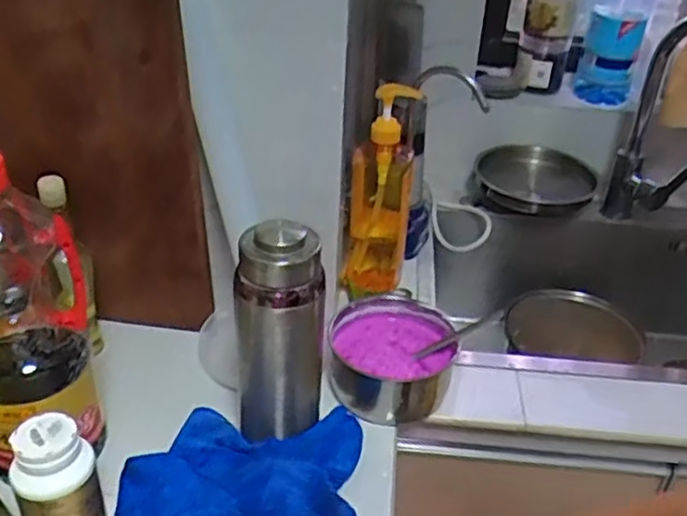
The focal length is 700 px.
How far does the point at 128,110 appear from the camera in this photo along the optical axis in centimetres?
65.8

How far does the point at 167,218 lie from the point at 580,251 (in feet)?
2.469

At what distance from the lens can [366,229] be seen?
92.5cm

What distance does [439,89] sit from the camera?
1101 mm

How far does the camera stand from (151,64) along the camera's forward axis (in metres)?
0.623

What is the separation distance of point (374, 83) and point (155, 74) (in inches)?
16.46

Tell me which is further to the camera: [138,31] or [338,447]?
[338,447]

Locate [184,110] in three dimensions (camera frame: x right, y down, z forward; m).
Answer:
(-0.148, -0.138, 0.654)

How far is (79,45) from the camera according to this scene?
61.8 cm

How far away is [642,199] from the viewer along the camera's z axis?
1.088 meters

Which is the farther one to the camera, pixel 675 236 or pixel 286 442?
pixel 675 236

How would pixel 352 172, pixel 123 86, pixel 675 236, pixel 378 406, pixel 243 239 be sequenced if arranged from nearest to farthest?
pixel 243 239, pixel 123 86, pixel 378 406, pixel 352 172, pixel 675 236

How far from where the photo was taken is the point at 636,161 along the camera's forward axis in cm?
111.3

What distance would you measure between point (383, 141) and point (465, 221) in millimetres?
343

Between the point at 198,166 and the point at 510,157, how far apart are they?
645mm

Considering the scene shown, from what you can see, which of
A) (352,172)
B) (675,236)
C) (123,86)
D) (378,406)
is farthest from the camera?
(675,236)

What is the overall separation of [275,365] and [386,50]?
0.511 m

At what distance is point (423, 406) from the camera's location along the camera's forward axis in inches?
28.85

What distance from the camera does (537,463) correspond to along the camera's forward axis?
80.7 cm

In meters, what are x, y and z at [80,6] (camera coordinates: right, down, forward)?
(-0.223, -0.213, 0.592)

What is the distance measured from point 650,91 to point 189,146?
79.8 cm

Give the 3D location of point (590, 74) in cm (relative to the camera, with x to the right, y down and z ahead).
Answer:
(43.1, -32.0, 120.6)

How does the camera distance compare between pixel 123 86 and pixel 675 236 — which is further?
pixel 675 236
